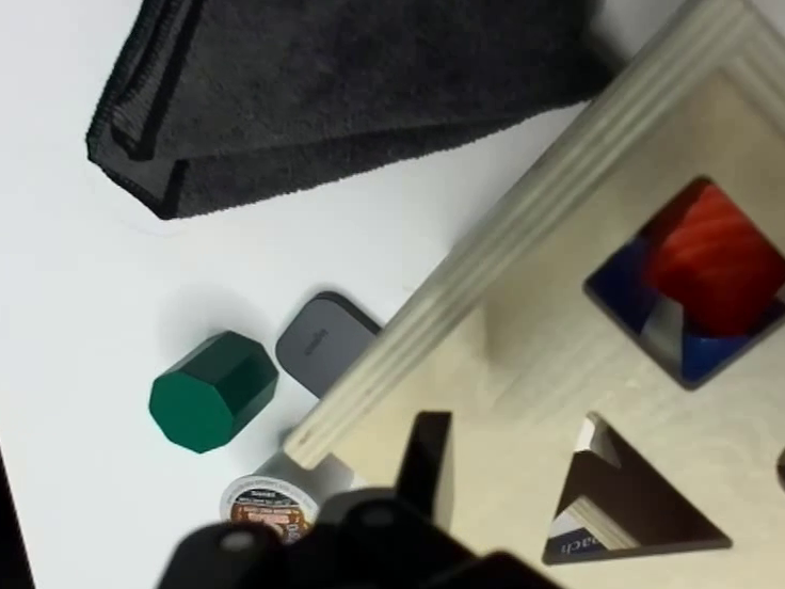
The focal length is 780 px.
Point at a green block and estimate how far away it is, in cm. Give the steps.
Position in the image: (213, 393)
Endpoints: (163, 432), (266, 353)
Size in the image = sqrt((266 - 163)^2 + (432 - 353)^2) = 130 px
True size ≈ 5.4 cm
Distance = focal length * true size / size in the image = 780 * 5.4 / 130 = 32.4 cm
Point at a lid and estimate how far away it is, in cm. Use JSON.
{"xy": [718, 445], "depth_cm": 17.7}
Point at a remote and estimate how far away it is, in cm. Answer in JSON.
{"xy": [324, 343], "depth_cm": 33.7}
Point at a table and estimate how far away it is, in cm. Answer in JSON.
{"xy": [100, 561], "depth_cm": 44.5}
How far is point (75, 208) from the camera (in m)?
0.34
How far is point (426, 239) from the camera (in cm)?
31.3
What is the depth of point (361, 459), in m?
0.19
